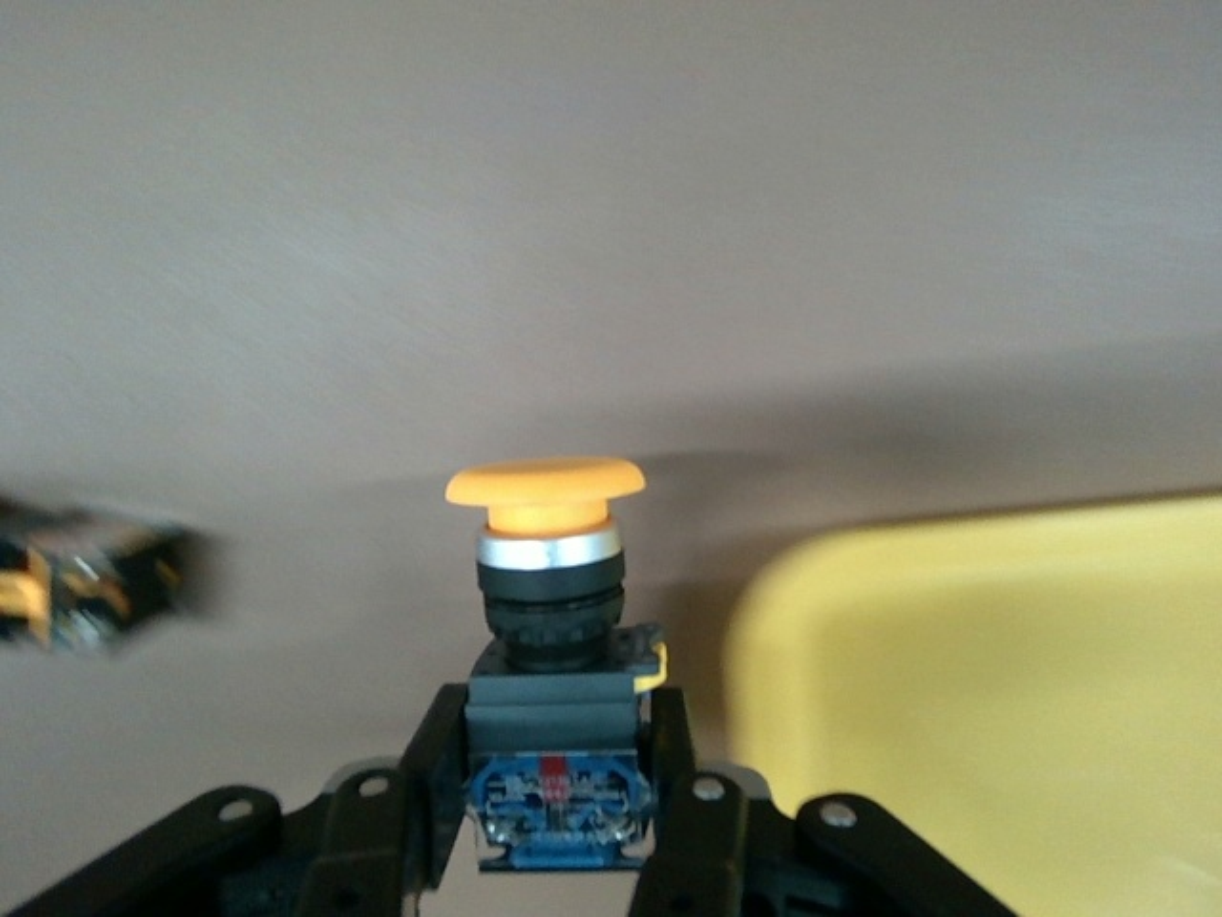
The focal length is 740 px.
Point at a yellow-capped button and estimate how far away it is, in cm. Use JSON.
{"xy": [541, 497], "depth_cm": 14.1}
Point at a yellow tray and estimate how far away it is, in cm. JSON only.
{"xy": [1003, 677], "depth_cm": 22.3}
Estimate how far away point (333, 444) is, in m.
0.219
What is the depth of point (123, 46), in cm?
20.5
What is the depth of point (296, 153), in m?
0.208
